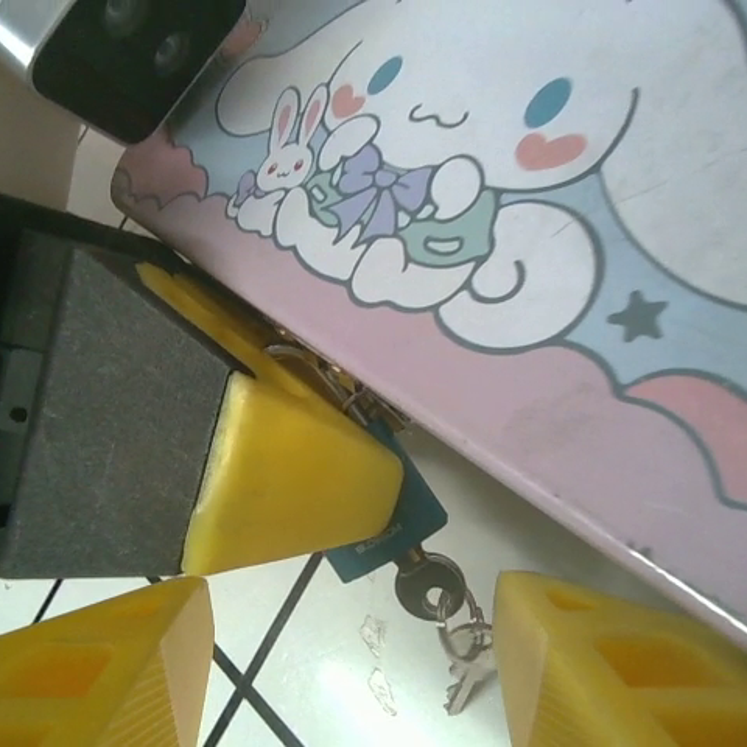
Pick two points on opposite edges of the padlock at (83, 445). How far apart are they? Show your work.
True size ≈ 7.1 cm
Edges: (45, 576), (146, 238)
Apparent size = √((146 - 45)² + (576 - 238)²) = 353 px
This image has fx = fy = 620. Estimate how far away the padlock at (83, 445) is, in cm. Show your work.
Depth = focal length · true size / apparent size = 620 · 7.1 / 353 = 12.5 cm
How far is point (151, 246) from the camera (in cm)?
13.3
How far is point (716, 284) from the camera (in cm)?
6.9
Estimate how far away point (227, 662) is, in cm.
18.2
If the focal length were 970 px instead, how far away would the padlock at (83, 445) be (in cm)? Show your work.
Depth = focal length · true size / apparent size = 970 · 7.1 / 353 = 19.5 cm
